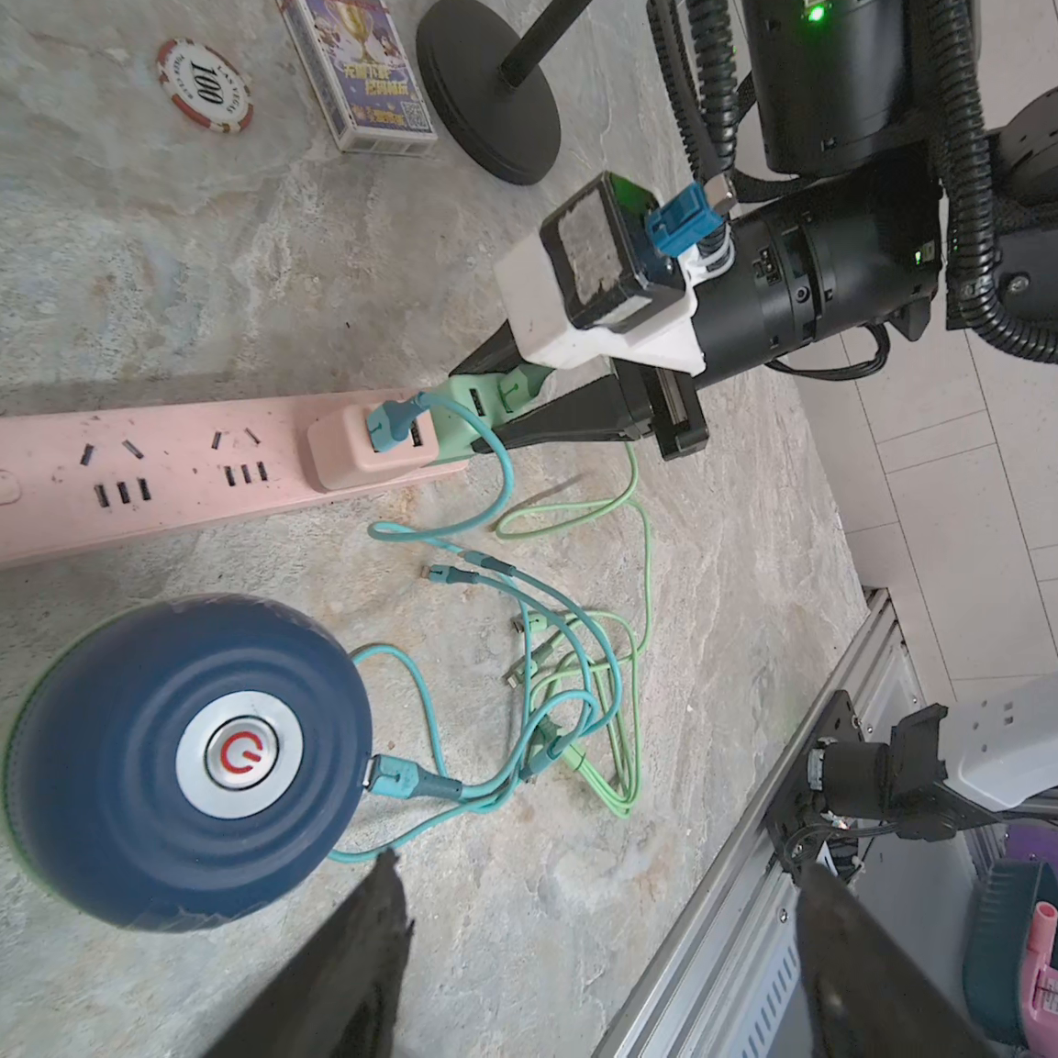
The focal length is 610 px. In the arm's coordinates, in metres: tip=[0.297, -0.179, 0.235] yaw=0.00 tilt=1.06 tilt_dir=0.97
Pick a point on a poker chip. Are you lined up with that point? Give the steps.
Poker chip: at (204, 84)
Going straight down, the gripper lands at: (321, 833)
Gap right in the picture ~ -0.059 m
Gap up in the picture ~ 0.302 m
Picture right, in the arm's axes = (cos(yaw), sin(yaw)) = (cos(0.00), sin(0.00)) = (1.000, 0.000)
Picture up, in the arm's axes = (-sin(yaw), cos(yaw)) = (0.000, 1.000)
Move = gap right * picture right + gap up * picture up = -0.059 * (1.000, 0.000) + 0.302 * (0.000, 1.000) = (-0.059, 0.302) m
Goal = tip + move = (0.297, -0.179) + (-0.059, 0.302) = (0.238, 0.123) m
Length of the move = sqrt((-0.059)**2 + 0.302**2) = 0.308 m
Lined up (within 0.02 m)? 0.308 >= 0.02, so no
